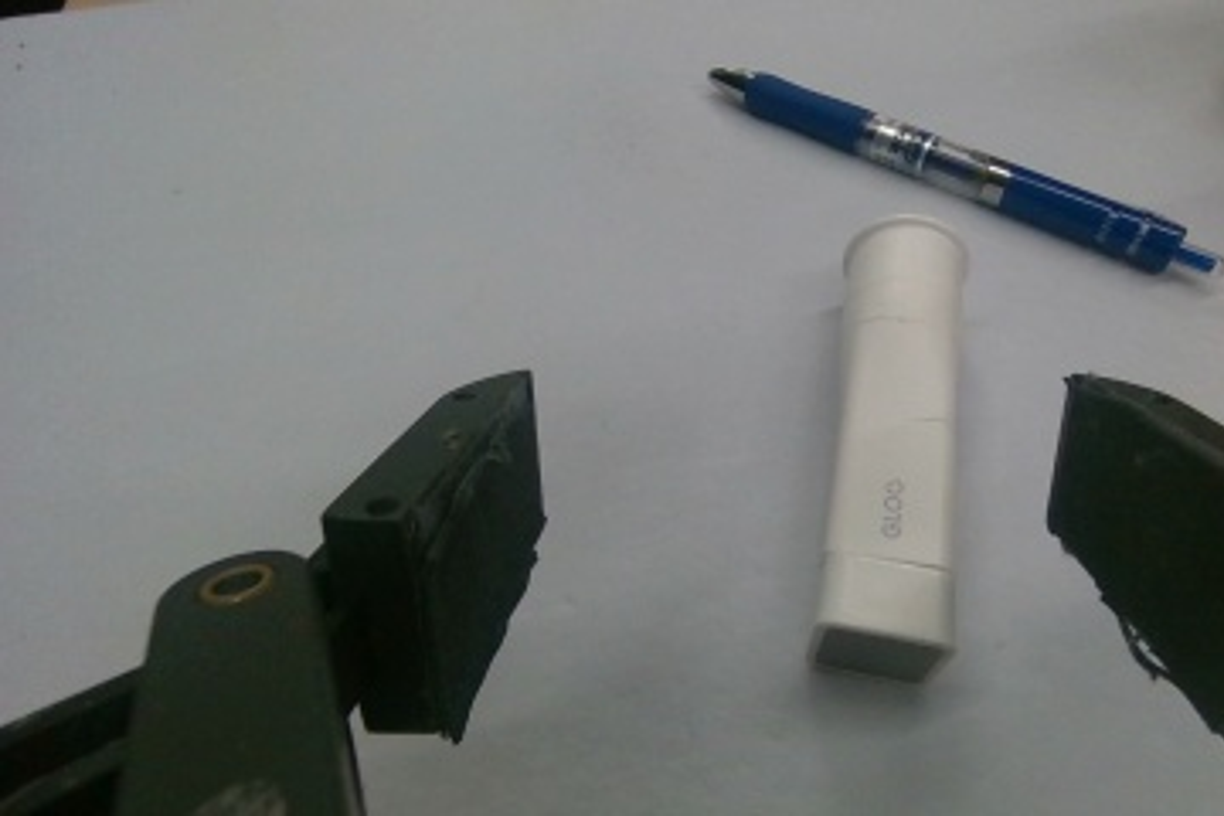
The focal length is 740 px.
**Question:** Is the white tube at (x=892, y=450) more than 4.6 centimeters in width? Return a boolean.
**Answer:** False

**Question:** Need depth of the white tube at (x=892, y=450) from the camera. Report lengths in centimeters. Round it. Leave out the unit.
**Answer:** 12

